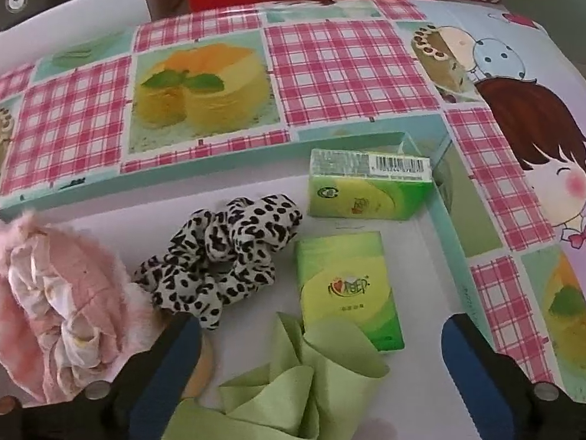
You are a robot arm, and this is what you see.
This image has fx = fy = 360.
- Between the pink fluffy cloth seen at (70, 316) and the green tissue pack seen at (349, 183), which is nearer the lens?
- The pink fluffy cloth is closer to the camera.
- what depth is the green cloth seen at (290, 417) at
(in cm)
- The depth is 14.3 centimeters.
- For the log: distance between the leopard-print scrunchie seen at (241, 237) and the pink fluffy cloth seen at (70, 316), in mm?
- I'd say 87 millimeters.
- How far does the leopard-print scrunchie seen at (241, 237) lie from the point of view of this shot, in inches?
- Somewhere near 6.4 inches.
